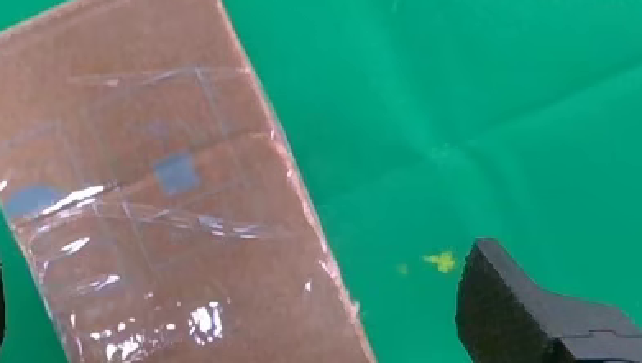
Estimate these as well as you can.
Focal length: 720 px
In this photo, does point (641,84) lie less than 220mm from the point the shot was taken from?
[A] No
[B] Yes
[A]
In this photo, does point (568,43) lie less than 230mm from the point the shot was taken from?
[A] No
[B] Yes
[A]
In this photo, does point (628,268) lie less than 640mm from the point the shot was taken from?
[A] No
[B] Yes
[B]
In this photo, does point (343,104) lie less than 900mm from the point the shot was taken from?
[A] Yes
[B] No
[A]
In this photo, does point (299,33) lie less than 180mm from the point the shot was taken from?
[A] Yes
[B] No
[B]
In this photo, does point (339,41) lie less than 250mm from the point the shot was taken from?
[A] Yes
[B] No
[B]
